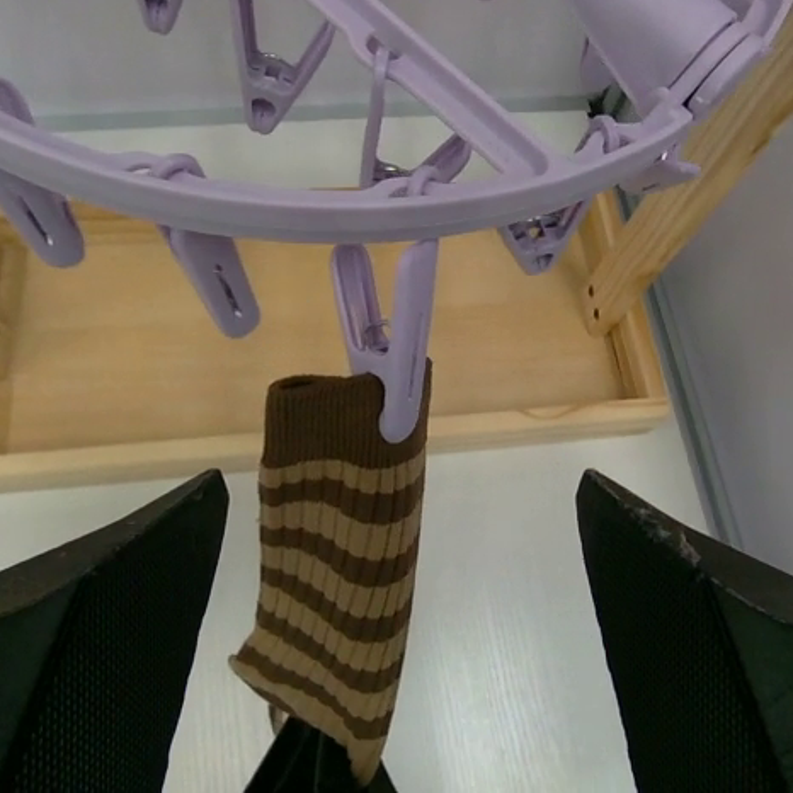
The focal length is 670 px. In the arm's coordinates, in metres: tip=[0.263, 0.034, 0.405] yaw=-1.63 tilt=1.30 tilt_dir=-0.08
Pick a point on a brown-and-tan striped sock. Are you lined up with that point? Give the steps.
Brown-and-tan striped sock: at (341, 490)
Going straight down, the gripper lands at: (383, 550)
Offset right in the picture ≈ -0.015 m
Offset up in the picture ≈ 0.017 m
Picture right, in the arm's axes = (cos(yaw), sin(yaw)) = (cos(-1.63), sin(-1.63)) = (-0.059, -0.998)
Picture up, in the arm's axes = (-sin(yaw), cos(yaw)) = (0.998, -0.059)
Move = offset right × picture right + offset up × picture up = -0.015 × (-0.059, -0.998) + 0.017 × (0.998, -0.059) = (0.018, 0.014) m
Target = tip + move = (0.263, 0.034) + (0.018, 0.014) = (0.281, 0.048) m
Length of the move = √(0.018² + 0.014²) = 0.023 m
Lined up (within 0.02 m)? 0.023 ≥ 0.02, so no
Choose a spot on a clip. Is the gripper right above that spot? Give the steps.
Clip: at (273, 82)
Going straight down, the gripper lands at: (383, 550)
Offset right in the picture ≈ -0.047 m
Offset up in the picture ≈ 0.167 m
Picture right, in the arm's axes = (cos(yaw), sin(yaw)) = (cos(-1.63), sin(-1.63)) = (-0.059, -0.998)
Picture up, in the arm's axes = (-sin(yaw), cos(yaw)) = (0.998, -0.059)
Move = offset right × picture right + offset up × picture up = -0.047 × (-0.059, -0.998) + 0.167 × (0.998, -0.059) = (0.169, 0.037) m
Target = tip + move = (0.263, 0.034) + (0.169, 0.037) = (0.432, 0.071) m
Length of the move = √(0.169² + 0.037²) = 0.173 m
Lined up (within 0.02 m)? 0.173 ≥ 0.02, so no
